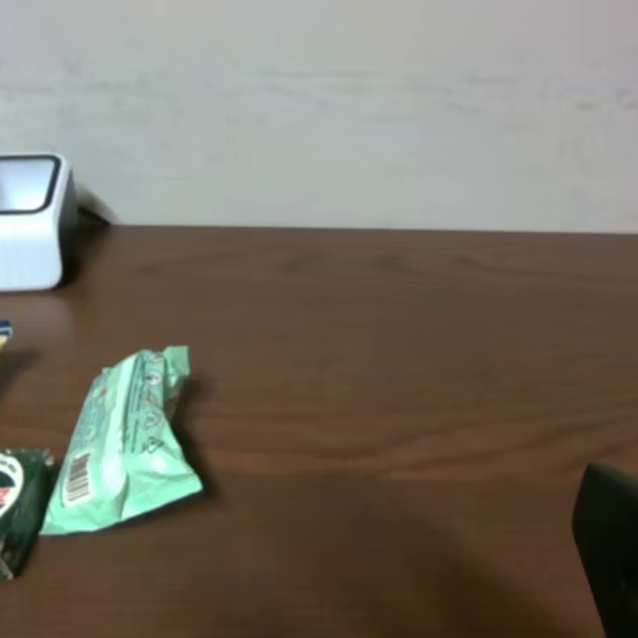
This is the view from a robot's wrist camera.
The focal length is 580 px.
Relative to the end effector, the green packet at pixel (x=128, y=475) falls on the left.
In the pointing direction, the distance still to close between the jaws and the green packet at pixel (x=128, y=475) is 14.9 centimeters.
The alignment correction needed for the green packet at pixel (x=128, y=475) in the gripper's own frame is 7.0 centimeters to the left and 11.5 centimeters down.
